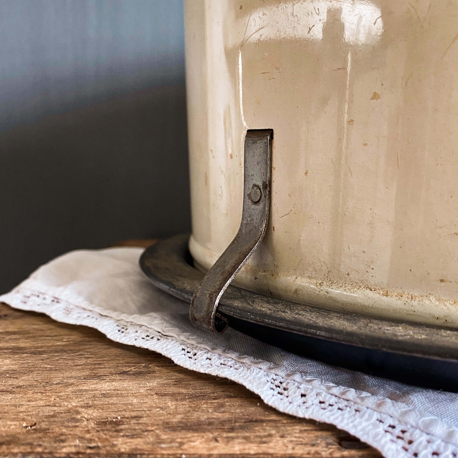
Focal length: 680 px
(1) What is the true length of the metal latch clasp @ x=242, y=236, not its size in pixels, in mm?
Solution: ~70 millimeters
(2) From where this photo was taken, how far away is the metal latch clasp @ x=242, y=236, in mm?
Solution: ~230 millimeters
